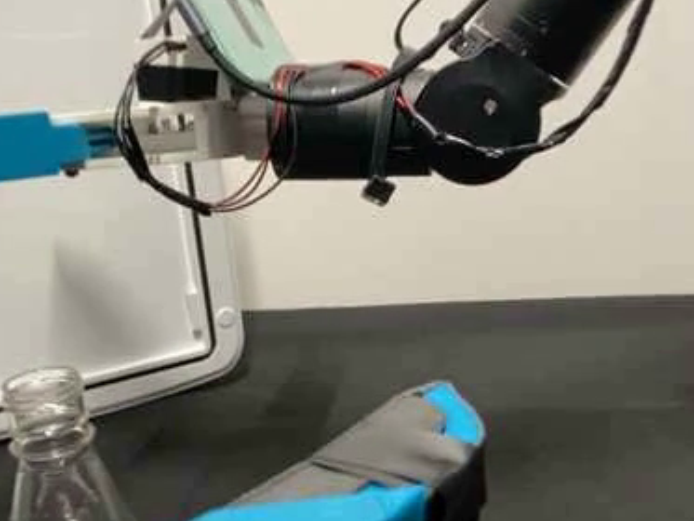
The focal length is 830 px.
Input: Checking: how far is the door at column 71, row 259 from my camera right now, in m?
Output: 0.648 m.
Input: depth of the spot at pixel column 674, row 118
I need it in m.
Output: 0.834 m.
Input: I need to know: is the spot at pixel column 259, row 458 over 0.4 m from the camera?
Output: Yes.
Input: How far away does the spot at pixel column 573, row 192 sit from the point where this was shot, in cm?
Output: 86.1 cm.
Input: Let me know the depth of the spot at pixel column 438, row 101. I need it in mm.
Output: 387 mm.
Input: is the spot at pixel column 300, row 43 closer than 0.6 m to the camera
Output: No.
